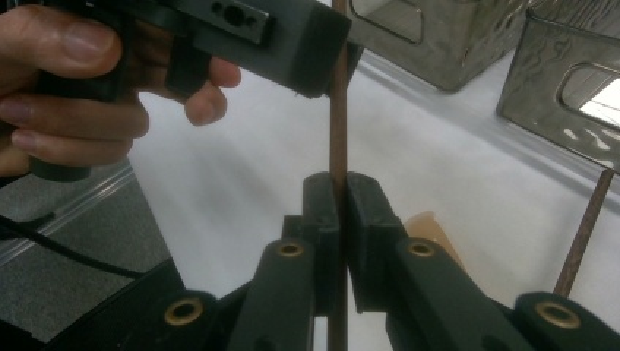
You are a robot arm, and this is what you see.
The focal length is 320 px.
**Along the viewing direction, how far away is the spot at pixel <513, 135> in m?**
About 0.221m

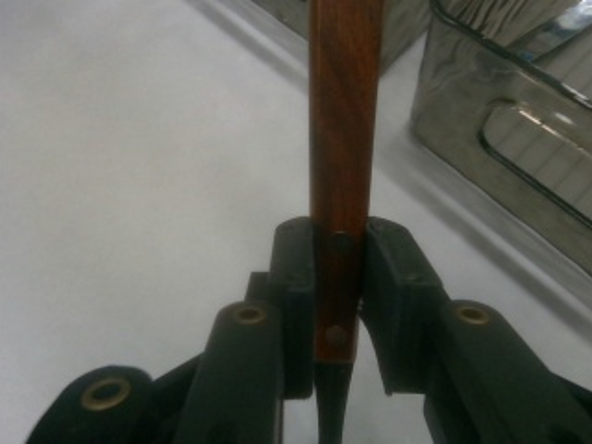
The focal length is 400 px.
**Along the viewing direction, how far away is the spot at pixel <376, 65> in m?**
About 0.077m

